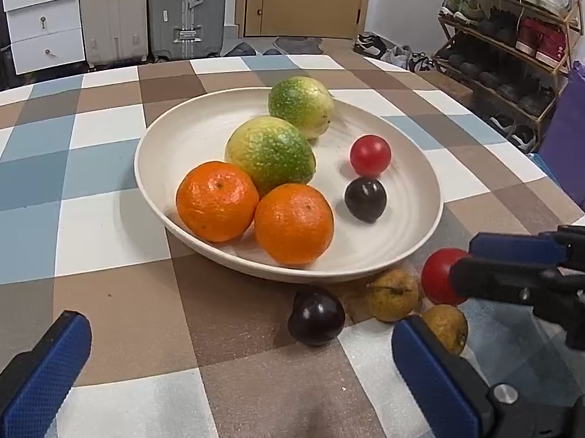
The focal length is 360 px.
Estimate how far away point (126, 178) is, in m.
0.240
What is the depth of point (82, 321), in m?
0.101
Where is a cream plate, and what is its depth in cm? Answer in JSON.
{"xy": [190, 135], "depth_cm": 26.5}
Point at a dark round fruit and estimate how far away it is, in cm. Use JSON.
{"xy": [366, 196], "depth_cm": 20.3}
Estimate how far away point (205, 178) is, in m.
0.179
